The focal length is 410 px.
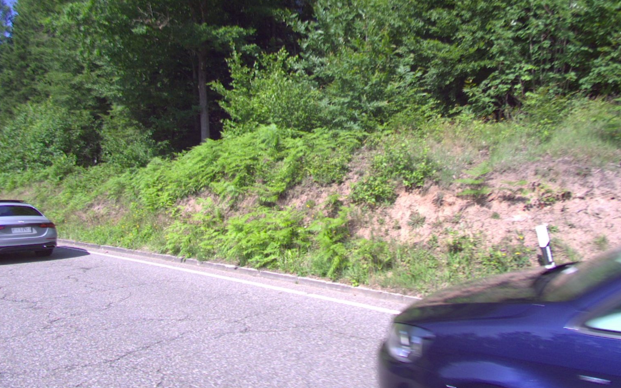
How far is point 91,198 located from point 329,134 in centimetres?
1080

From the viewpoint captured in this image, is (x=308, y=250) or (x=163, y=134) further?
(x=163, y=134)

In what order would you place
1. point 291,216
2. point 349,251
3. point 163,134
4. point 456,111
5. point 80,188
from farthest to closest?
point 163,134, point 80,188, point 456,111, point 291,216, point 349,251

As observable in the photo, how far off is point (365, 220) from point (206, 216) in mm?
4645

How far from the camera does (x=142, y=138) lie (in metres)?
21.2

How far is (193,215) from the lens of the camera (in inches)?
449

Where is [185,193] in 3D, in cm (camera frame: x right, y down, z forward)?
(-394, -2, 1276)

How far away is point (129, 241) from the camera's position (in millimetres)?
11467

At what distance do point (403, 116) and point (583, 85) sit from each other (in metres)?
4.07

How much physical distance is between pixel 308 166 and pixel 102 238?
7.72 m

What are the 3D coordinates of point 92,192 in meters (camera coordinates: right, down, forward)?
(-9.91, -0.05, 18.44)

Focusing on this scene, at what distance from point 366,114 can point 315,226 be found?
4090 millimetres

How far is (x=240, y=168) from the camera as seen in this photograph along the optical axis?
36.3 ft

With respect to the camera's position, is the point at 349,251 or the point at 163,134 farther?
the point at 163,134

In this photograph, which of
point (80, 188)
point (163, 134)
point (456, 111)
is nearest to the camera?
point (456, 111)

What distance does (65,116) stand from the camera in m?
25.5

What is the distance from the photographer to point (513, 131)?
7.86 m

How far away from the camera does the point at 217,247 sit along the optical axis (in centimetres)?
935

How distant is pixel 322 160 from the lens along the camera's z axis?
9.49 m

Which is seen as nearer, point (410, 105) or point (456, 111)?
point (410, 105)

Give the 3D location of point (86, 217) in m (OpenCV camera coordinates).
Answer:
(-8.43, 0.87, 15.21)

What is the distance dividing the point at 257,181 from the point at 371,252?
15.1ft

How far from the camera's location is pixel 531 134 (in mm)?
7588
